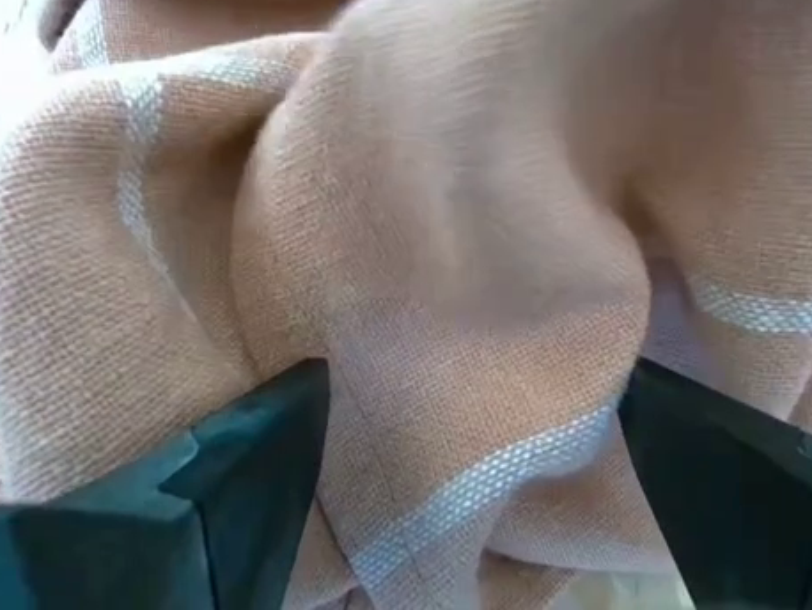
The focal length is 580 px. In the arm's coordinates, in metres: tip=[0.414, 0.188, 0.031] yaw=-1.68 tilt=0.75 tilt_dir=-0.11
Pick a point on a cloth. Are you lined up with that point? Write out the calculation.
Cloth: at (476, 183)
Spot straight below the gripper: (484, 389)
Offset right in the image ~ -0.003 m
Offset up in the image ~ 0.028 m
Image right, in the arm's axes = (cos(yaw), sin(yaw)) = (cos(-1.68), sin(-1.68)) = (-0.109, -0.994)
Image up, in the arm's axes = (-sin(yaw), cos(yaw)) = (0.994, -0.109)
Move = offset right * image right + offset up * image up = -0.003 * (-0.109, -0.994) + 0.028 * (0.994, -0.109) = (0.028, 0.000) m
New position = tip + move = (0.414, 0.188) + (0.028, 0.000) = (0.442, 0.188) m
Length of the move = sqrt(0.028**2 + 0.000**2) = 0.028 m
Lined up (within 0.02 m)? 0.028 >= 0.02, so no
